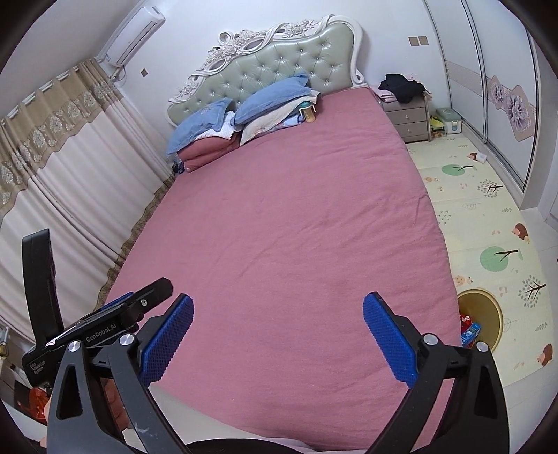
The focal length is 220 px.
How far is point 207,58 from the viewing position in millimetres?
1444

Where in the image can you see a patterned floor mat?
(488, 224)

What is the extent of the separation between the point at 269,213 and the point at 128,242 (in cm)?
174.7

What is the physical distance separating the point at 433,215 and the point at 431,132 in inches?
57.14

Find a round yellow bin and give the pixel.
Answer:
[483, 320]

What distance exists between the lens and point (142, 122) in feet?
6.613

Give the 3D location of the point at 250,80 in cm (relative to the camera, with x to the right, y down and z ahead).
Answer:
(-24.7, -139.0, 156.2)

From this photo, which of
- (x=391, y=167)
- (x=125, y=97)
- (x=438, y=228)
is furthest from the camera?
(x=125, y=97)

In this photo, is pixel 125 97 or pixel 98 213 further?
pixel 125 97

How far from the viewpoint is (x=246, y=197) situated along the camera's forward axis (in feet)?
3.429

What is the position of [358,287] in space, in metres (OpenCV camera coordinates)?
(0.205, 0.133, 0.514)

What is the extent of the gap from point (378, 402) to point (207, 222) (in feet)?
3.438

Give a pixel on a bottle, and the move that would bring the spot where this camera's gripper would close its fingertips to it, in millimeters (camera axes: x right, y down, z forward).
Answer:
(309, 114), offset (214, -880, 1192)

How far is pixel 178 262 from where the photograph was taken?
3.237ft

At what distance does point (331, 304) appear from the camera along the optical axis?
519 millimetres

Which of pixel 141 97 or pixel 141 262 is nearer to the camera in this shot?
pixel 141 262

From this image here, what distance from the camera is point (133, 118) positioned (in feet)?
6.225

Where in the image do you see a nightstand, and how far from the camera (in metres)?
(408, 117), 1.321 metres

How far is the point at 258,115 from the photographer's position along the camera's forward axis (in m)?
1.468

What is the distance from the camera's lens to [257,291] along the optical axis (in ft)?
2.147

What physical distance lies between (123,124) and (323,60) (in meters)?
2.181
